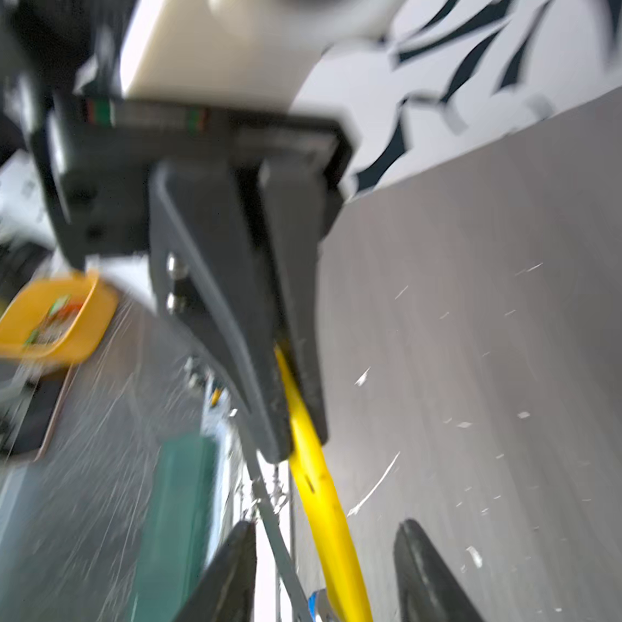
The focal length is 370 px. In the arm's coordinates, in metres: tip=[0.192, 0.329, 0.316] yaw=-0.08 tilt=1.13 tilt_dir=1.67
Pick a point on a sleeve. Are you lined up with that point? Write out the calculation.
Sleeve: at (327, 507)
Going straight down, the gripper lands at: (324, 538)
Offset right in the image ≈ 0.003 m
Offset up in the image ≈ 0.006 m
Image right, in the arm's axes = (cos(yaw), sin(yaw)) = (cos(-0.08), sin(-0.08)) = (0.997, -0.080)
Image up, in the arm's axes = (-sin(yaw), cos(yaw)) = (0.080, 0.997)
Move = offset right · image right + offset up · image up = 0.003 · (0.997, -0.080) + 0.006 · (0.080, 0.997) = (0.003, 0.006) m
Target = tip + move = (0.192, 0.329) + (0.003, 0.006) = (0.195, 0.335) m
Length of the move = √(0.003² + 0.006²) = 0.007 m
Lined up (within 0.02 m)? 0.007 < 0.02, so yes
